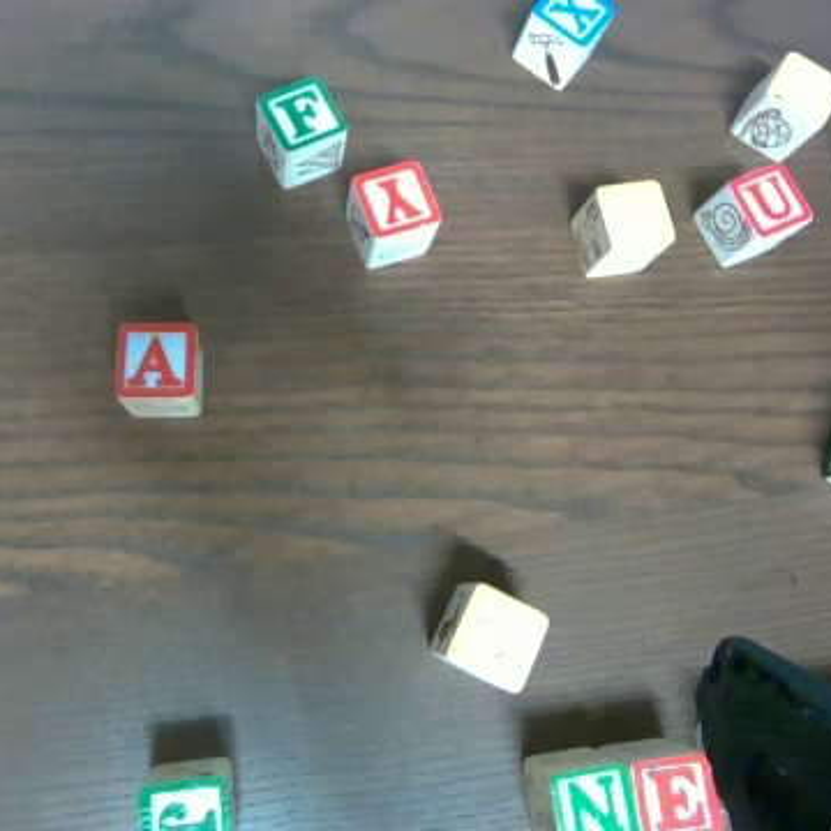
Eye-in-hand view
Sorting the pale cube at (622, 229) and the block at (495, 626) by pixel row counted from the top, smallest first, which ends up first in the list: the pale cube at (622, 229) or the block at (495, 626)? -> The pale cube.
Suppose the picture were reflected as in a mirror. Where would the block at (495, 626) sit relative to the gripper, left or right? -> Left.
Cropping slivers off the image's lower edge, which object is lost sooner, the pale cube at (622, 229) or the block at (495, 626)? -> The block.
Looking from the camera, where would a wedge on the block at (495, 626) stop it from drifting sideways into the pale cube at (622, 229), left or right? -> Right.
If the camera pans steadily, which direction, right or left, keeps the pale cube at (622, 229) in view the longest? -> Right.
